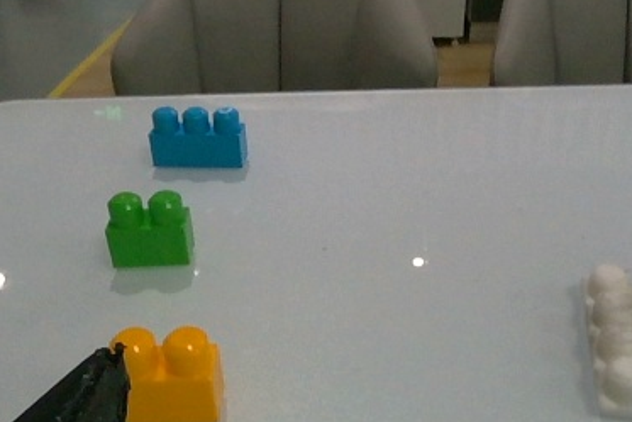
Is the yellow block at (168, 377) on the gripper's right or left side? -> left
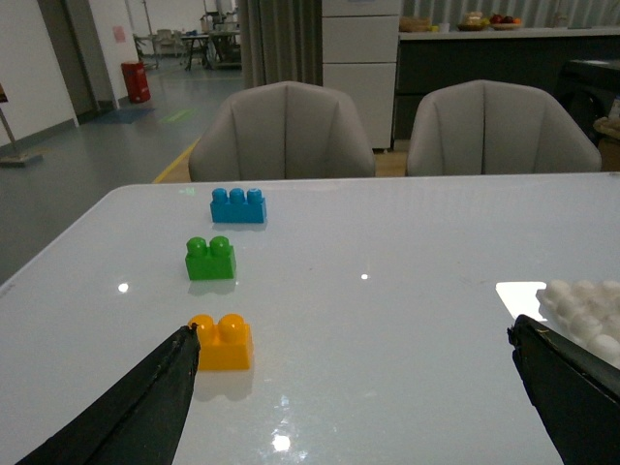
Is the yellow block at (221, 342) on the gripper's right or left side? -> left
